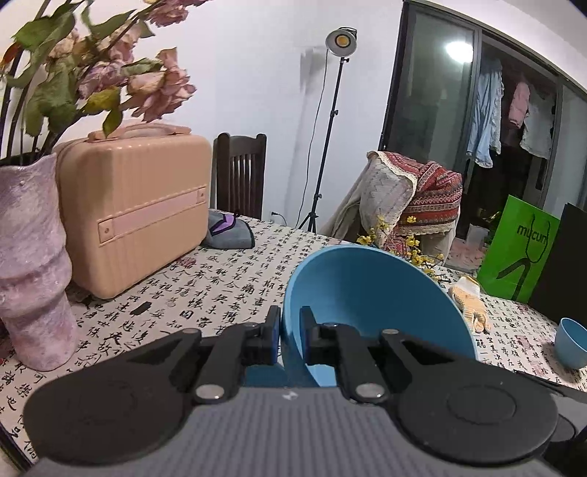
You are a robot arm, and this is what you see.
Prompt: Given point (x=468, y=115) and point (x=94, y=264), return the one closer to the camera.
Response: point (x=94, y=264)

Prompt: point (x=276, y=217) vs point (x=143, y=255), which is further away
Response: point (x=276, y=217)

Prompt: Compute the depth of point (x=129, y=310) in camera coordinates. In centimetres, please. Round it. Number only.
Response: 36

